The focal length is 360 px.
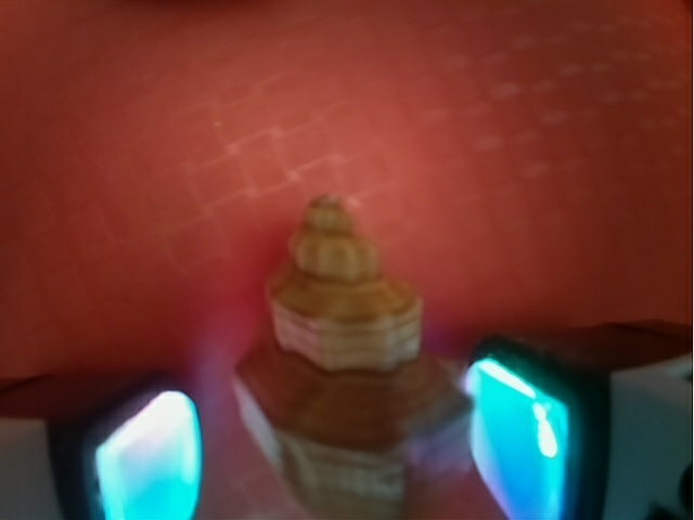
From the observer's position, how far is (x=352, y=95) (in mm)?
81

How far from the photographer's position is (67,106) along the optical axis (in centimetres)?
7.5

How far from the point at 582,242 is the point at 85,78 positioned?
0.126m

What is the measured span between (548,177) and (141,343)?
106 millimetres

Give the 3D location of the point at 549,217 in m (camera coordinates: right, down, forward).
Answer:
(0.055, -0.012, 0.088)

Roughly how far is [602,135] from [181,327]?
0.116 m

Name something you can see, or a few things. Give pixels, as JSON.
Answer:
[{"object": "shell", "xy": [342, 325]}]

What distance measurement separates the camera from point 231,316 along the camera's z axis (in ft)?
0.267

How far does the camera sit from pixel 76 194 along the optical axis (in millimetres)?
76

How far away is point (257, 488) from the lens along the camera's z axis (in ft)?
0.276

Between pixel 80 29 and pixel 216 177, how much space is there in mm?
46

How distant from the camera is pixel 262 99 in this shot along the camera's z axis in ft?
0.259

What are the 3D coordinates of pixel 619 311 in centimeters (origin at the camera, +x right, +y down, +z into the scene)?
(7.9, 1.3, 9.2)

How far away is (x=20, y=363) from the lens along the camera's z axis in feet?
0.252

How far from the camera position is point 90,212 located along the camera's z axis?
77mm
